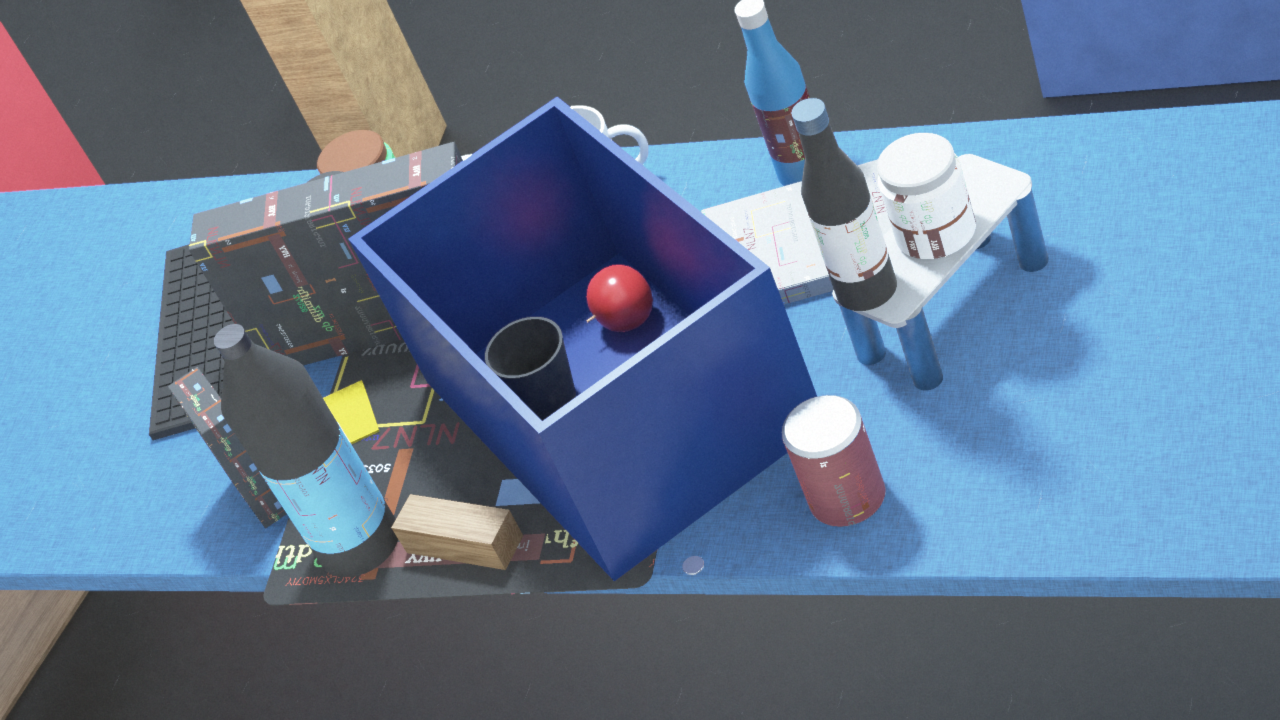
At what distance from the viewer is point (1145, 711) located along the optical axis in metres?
2.686

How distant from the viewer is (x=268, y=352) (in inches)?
81.03

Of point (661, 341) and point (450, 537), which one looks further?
point (450, 537)

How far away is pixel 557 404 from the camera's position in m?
2.262

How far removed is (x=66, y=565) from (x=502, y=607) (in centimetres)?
86.7

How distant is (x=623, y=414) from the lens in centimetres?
200.4

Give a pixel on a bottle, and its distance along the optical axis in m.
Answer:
(842, 214), 2.019 m

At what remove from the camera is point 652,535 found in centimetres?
210.7

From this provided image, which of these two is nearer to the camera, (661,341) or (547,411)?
(661,341)

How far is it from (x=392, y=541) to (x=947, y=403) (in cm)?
56.6

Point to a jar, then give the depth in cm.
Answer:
(925, 196), 206.5 cm

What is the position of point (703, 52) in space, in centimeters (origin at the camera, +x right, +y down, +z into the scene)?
(10.9, -52.6, 380.7)

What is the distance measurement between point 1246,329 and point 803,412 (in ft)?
1.411

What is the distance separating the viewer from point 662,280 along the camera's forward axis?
232.6cm

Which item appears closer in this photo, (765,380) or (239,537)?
(765,380)

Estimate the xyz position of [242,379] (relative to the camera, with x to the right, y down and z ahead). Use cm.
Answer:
(-36.4, 1.8, 204.0)

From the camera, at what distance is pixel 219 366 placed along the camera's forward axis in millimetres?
2469

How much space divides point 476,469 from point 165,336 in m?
0.480

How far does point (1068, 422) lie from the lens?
2077mm
